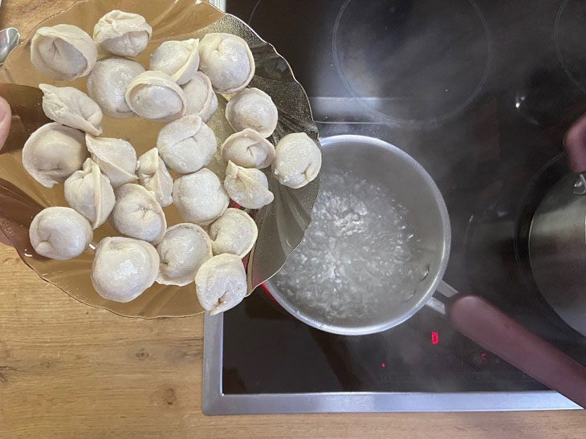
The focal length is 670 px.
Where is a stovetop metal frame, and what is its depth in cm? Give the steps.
Location: (356, 398)
Edges: (205, 382), (577, 408)
Size in pixels = √((577 - 205)² + (408 - 382)²) = 373 px
Real size ≈ 32.2 cm
Distance = focal length · real size / size in pixels = 670 · 32.2 / 373 = 57.8 cm
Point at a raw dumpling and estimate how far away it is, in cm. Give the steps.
Location: (90, 193)
Edges: (83, 163), (101, 224)
Size in pixels = √((101 - 83)² + (224 - 163)²) = 64 px
Real size ≈ 4.3 cm
Distance = focal length · real size / size in pixels = 670 · 4.3 / 64 = 45.0 cm
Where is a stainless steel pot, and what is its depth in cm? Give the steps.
Location: (420, 218)
Edges: (373, 332), (394, 146)
Size in pixels = √((394 - 373)² + (332 - 146)²) = 187 px
Real size ≈ 15.8 cm
Distance = focal length · real size / size in pixels = 670 · 15.8 / 187 = 56.6 cm
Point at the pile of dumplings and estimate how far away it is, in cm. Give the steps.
Location: (147, 174)
Edges: (70, 25), (236, 304)
Size in pixels = √((236 - 70)² + (304 - 25)²) = 325 px
Real size ≈ 22.6 cm
Distance = focal length · real size / size in pixels = 670 · 22.6 / 325 = 46.6 cm
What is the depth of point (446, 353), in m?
0.612
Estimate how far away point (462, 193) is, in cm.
63.9
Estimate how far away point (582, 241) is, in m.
0.528
